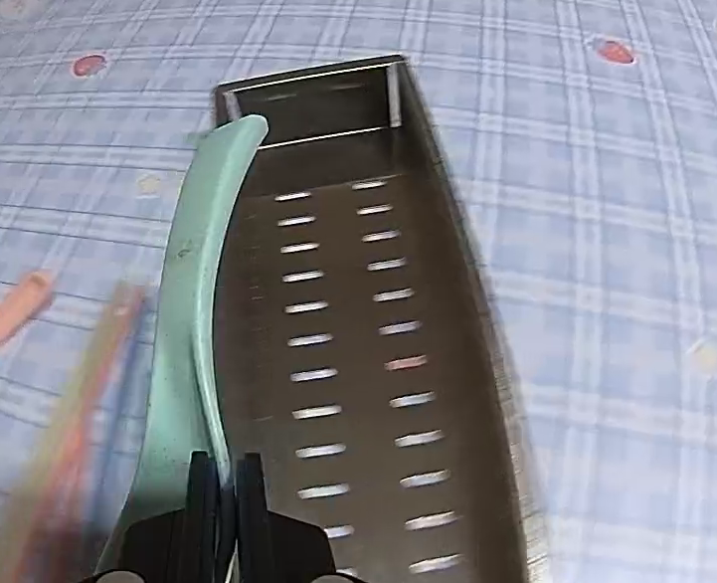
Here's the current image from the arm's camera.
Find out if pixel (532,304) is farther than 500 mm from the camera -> no
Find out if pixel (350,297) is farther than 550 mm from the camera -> no
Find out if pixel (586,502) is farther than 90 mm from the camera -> yes
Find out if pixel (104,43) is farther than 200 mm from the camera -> yes
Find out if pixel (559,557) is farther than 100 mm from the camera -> yes
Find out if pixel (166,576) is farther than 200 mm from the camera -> no
